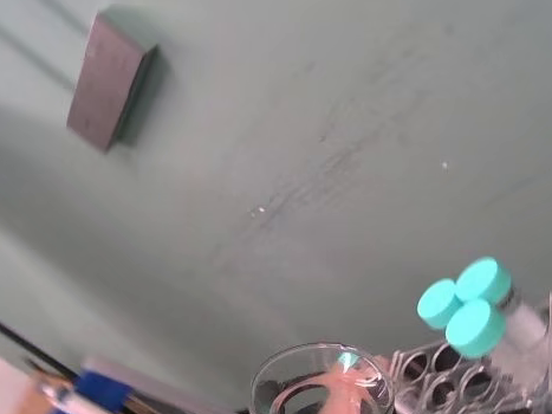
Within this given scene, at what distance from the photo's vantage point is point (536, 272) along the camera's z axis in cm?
70.7

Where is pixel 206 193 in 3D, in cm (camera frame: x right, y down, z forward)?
(-13.3, -2.5, 90.2)

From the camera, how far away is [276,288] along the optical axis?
1.006 metres

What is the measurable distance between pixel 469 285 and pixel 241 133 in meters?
0.538

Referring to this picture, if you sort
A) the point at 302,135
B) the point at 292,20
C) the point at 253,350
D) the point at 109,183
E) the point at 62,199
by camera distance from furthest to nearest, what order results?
the point at 253,350
the point at 62,199
the point at 109,183
the point at 302,135
the point at 292,20

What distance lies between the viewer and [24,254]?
4.669ft

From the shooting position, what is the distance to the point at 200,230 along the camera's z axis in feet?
3.221

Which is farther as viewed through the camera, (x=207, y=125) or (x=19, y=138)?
(x=19, y=138)

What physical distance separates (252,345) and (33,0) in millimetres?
894

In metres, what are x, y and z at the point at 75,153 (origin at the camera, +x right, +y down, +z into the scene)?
(-0.421, -0.112, 0.990)

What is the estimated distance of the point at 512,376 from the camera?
0.874 ft

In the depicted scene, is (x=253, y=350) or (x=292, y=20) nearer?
(x=292, y=20)

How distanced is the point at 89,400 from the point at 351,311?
539mm

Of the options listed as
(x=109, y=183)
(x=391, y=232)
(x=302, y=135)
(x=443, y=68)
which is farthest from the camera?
(x=109, y=183)

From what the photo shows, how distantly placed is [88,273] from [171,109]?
73.1 centimetres

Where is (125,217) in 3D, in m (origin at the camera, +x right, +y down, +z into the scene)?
(-0.341, 0.024, 1.067)

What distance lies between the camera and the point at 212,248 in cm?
100.8

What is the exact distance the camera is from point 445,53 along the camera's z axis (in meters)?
0.565

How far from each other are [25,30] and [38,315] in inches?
47.88

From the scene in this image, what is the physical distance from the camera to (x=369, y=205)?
2.485ft

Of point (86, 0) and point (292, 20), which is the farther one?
point (86, 0)

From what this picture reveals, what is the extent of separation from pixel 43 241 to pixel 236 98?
0.874 m

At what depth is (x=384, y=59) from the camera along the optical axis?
60.0 centimetres
